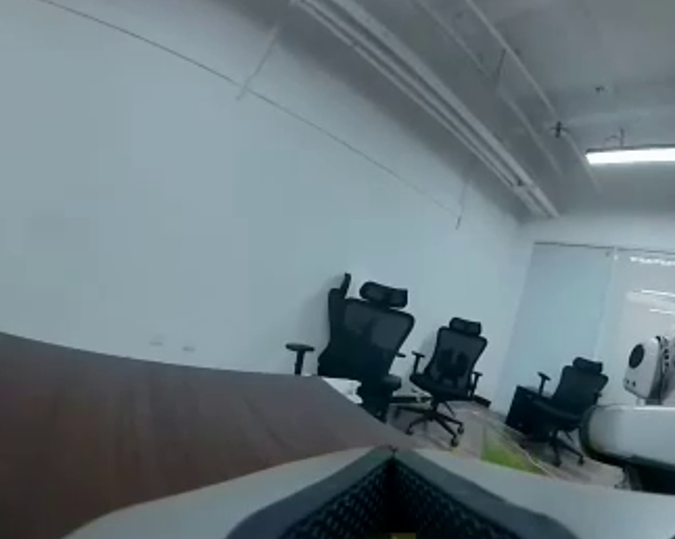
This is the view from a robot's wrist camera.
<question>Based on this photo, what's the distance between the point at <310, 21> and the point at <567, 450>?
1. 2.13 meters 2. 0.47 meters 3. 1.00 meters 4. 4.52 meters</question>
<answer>4. 4.52 meters</answer>
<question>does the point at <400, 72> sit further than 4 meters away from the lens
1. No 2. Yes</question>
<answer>1. No</answer>
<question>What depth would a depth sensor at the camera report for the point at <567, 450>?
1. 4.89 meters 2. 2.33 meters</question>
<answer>2. 2.33 meters</answer>
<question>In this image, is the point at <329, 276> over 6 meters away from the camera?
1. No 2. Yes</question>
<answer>1. No</answer>
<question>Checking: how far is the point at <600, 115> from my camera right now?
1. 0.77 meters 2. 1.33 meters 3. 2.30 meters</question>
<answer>3. 2.30 meters</answer>
